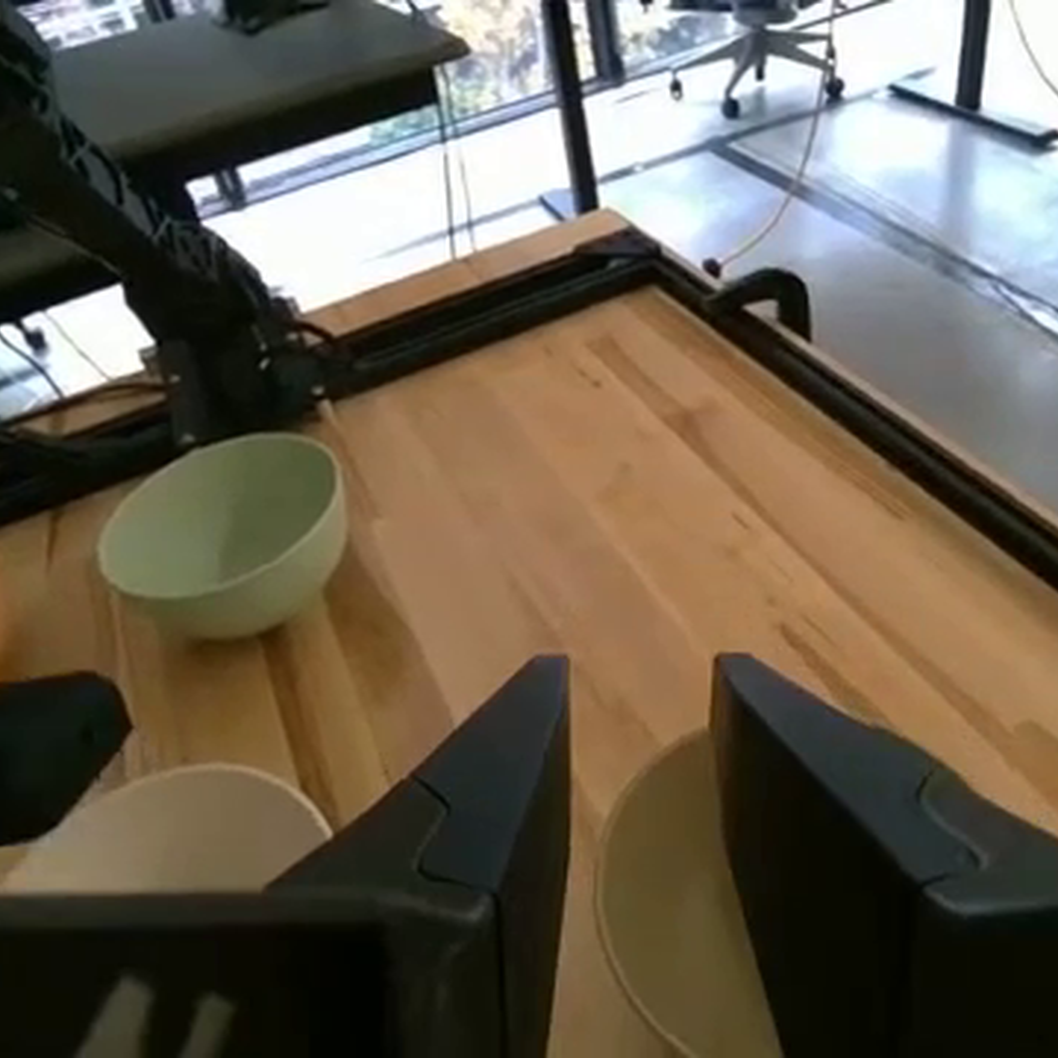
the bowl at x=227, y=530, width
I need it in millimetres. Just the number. 148
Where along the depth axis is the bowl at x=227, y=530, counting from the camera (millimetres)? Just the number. 636
